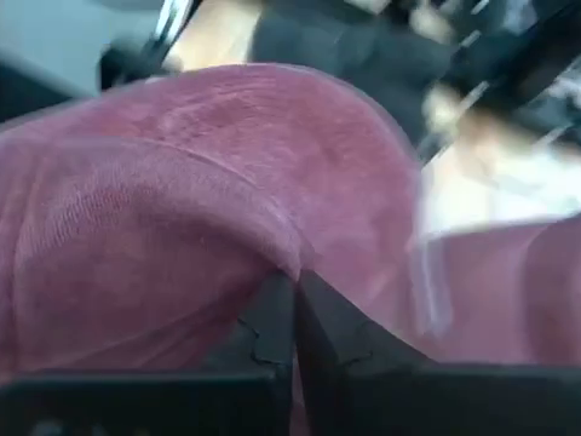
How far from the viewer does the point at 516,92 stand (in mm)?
456

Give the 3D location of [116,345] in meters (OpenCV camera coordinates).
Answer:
(-0.047, 0.034, 0.101)

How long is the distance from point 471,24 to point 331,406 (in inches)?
20.07

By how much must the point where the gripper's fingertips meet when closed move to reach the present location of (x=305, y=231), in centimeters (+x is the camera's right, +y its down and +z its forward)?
(0.4, -1.5, 0.7)

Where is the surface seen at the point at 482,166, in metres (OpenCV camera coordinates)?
(0.191, -0.051, 0.410)

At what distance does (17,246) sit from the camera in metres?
0.099

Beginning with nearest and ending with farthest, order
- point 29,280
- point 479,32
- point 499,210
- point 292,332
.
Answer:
point 292,332 < point 29,280 < point 499,210 < point 479,32

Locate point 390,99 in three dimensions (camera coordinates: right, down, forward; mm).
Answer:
(81, -97, 331)

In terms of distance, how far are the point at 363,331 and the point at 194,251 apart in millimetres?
50

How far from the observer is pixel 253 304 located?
0.079 m

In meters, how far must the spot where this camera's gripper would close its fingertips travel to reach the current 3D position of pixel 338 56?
0.279

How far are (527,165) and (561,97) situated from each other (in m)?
0.116

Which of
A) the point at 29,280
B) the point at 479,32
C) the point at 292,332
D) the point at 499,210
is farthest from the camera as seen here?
the point at 479,32

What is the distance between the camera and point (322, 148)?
12.7cm

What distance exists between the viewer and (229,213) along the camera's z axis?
0.338 ft

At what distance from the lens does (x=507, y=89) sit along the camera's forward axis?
0.457 m

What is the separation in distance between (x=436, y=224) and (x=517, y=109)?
0.720 ft

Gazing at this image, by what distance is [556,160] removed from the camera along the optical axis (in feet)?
1.540

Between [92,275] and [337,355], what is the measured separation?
69mm

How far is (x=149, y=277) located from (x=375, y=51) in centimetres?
32.2

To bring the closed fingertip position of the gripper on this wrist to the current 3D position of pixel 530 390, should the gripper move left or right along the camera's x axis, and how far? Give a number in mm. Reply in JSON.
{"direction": "right", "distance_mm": 21}

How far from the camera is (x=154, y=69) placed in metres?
0.311

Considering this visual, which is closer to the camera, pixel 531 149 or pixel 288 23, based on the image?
pixel 288 23

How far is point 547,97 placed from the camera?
47.3 cm

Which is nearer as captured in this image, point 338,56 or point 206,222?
point 206,222

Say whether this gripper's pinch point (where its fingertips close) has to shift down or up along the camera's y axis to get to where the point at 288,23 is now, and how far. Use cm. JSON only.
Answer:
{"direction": "up", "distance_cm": 19.0}

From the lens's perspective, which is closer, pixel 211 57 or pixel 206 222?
pixel 206 222
